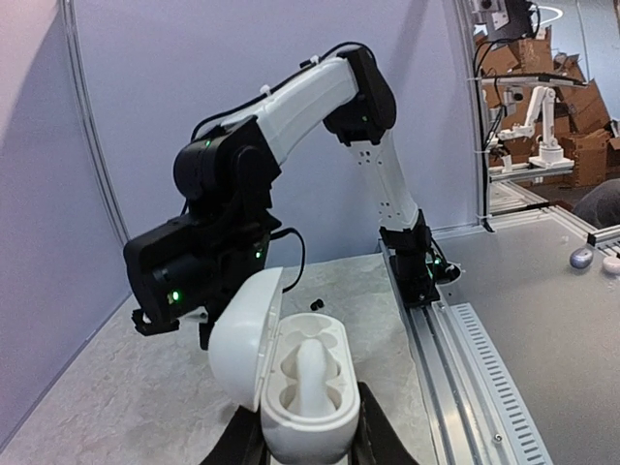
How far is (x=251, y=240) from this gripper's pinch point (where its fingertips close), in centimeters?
18.7

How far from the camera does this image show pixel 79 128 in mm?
756

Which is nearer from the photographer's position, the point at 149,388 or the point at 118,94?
the point at 149,388

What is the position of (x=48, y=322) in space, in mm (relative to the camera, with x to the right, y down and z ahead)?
(-585, 214, 568)

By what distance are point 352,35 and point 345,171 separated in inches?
13.19

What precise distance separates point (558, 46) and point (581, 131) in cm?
107.0

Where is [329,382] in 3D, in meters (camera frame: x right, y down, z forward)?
(0.006, 0.039, 0.077)

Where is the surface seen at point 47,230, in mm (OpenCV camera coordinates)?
(-614, 5, 616)

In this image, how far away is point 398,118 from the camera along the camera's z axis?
74.0 cm

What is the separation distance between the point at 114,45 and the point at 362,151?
2.518ft

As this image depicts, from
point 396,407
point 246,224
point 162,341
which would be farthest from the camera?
point 162,341

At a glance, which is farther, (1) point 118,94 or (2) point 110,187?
(2) point 110,187

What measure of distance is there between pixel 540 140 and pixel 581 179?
8.842 feet

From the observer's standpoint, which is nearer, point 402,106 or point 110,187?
point 402,106

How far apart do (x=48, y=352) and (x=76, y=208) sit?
377mm

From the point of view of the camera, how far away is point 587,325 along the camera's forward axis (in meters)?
0.381

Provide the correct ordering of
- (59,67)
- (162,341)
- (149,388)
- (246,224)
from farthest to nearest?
(59,67) > (162,341) > (149,388) > (246,224)

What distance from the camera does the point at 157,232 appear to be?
0.232m

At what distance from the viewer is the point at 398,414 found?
14.32 inches

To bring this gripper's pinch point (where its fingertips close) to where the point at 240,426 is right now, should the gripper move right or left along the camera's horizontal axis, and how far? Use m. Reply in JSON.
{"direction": "left", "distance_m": 0.017}

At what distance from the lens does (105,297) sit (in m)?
0.783

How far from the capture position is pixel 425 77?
697 millimetres

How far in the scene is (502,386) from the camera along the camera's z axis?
1.154 ft

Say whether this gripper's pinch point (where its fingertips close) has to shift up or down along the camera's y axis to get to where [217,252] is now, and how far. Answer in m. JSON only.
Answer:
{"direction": "up", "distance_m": 0.033}

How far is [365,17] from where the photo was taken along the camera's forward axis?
65.7cm

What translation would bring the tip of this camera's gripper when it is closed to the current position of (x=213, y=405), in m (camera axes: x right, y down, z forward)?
(-0.141, 0.215, 0.343)

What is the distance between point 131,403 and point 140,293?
1.217 ft
